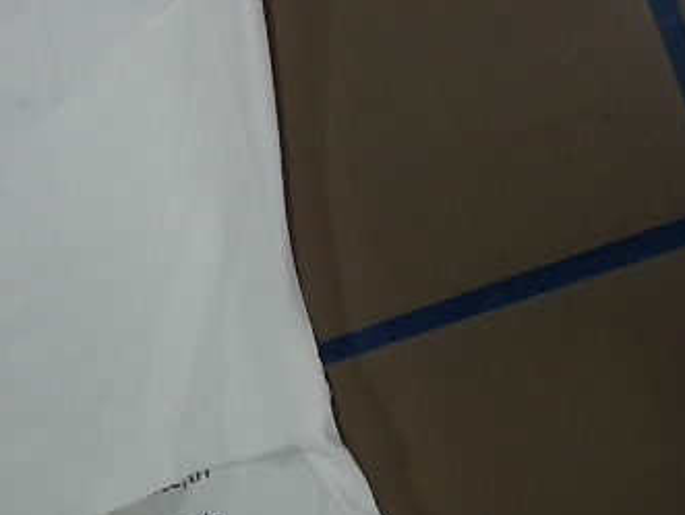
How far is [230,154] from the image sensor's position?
422mm

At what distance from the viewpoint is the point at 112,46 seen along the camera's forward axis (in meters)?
0.467

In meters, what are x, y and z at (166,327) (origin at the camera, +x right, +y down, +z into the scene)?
(-0.077, 0.031, 0.425)

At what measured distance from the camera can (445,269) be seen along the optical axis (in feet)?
1.250

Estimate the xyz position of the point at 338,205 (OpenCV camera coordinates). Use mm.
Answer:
(-2, -22, 406)

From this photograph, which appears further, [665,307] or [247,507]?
[247,507]

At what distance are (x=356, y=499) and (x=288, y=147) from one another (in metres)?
0.152

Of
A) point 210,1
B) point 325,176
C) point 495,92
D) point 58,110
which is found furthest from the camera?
point 58,110

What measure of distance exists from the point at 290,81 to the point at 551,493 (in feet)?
0.673

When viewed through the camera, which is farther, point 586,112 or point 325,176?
point 325,176

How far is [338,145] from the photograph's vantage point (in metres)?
0.409

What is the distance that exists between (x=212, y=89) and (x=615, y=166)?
18.3 cm

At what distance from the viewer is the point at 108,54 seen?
467mm

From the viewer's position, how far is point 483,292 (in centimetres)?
37.4

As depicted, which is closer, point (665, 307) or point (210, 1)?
point (665, 307)

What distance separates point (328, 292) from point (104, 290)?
11.4 centimetres

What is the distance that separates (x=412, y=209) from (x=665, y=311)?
0.107 meters

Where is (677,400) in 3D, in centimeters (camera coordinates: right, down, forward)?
(11.9, 5.1, 33.8)

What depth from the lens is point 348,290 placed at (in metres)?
0.398

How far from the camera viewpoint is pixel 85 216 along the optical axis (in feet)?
1.507

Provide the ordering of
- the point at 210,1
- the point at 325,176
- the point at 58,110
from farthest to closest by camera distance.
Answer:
the point at 58,110, the point at 210,1, the point at 325,176

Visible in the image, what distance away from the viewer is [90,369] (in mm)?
444

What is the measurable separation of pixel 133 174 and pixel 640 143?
229 millimetres
